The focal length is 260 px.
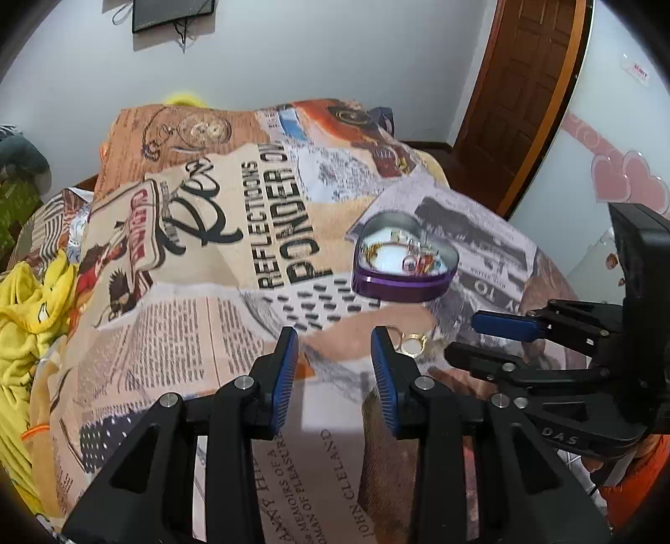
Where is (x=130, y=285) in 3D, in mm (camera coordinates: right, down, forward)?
(-208, 15, 199)

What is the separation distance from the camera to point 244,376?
80mm

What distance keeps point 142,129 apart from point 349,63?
1263mm

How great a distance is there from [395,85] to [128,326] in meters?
1.844

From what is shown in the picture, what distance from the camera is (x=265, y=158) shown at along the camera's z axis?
34.2cm

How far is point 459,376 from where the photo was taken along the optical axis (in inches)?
6.93

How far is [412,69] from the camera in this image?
1.287 m

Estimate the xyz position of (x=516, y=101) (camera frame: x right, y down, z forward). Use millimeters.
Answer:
(1286, -1201, 1191)

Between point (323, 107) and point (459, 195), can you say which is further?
point (323, 107)

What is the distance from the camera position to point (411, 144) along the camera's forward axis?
1.856 meters

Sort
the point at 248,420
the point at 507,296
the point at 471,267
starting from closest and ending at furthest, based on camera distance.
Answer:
1. the point at 248,420
2. the point at 507,296
3. the point at 471,267

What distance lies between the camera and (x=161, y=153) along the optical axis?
38.8cm

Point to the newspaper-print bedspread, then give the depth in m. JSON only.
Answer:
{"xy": [201, 260], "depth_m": 0.221}

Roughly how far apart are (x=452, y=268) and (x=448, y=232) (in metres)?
0.104

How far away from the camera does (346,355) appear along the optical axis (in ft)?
0.607

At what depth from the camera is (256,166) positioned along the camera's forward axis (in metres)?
0.328

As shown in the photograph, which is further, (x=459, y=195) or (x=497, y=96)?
(x=497, y=96)

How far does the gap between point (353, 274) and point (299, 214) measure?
11.0 cm
